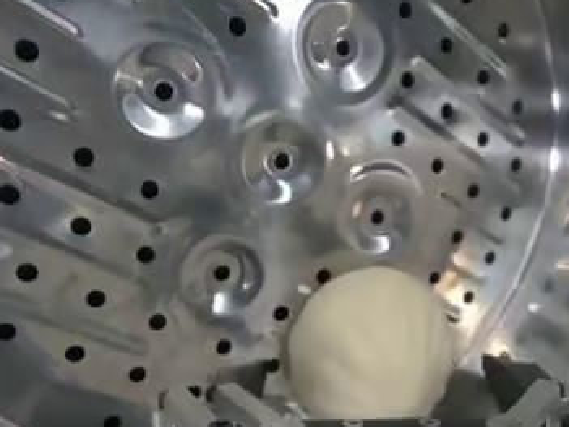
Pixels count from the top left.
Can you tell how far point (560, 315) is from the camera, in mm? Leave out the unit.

234

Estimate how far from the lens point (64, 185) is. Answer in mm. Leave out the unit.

200

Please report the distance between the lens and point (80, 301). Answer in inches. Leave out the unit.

8.1

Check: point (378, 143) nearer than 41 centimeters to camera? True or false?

True.

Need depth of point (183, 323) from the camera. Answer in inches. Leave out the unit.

8.7

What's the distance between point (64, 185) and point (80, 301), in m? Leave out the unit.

0.043

